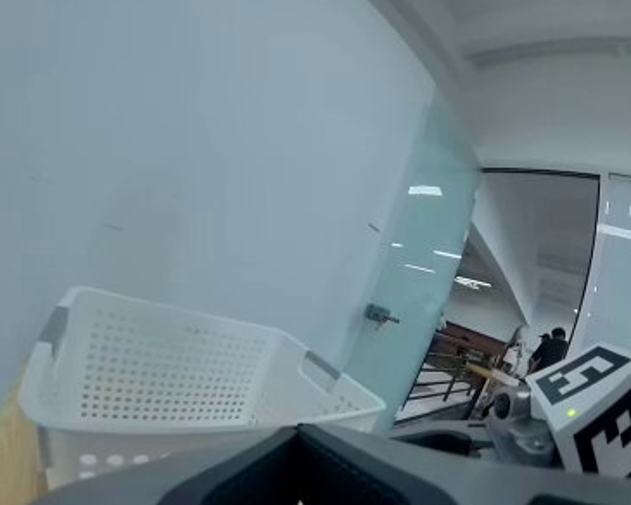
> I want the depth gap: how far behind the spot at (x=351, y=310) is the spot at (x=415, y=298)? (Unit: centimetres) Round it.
Around 28cm
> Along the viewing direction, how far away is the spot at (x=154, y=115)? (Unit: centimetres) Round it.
Around 69cm
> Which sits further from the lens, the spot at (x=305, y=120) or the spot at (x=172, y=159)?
The spot at (x=305, y=120)
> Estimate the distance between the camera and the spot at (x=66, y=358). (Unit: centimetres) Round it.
Around 20cm
